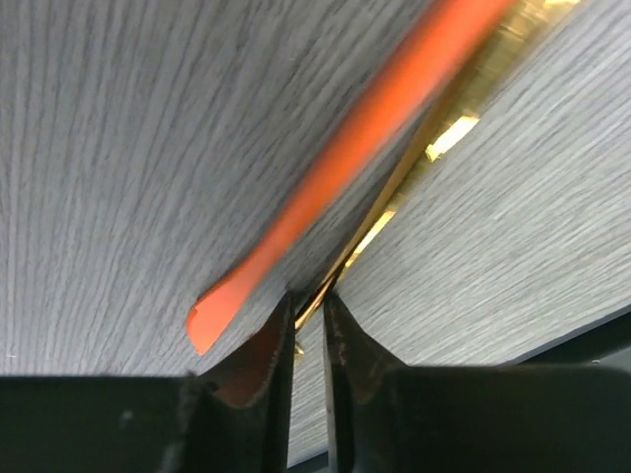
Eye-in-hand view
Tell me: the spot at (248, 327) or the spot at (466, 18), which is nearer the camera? the spot at (466, 18)
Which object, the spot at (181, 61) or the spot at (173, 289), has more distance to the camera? the spot at (173, 289)
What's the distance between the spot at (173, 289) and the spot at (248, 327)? approx. 0.031 m
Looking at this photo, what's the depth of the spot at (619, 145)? approx. 0.094 m
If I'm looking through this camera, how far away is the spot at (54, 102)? approx. 0.095 m
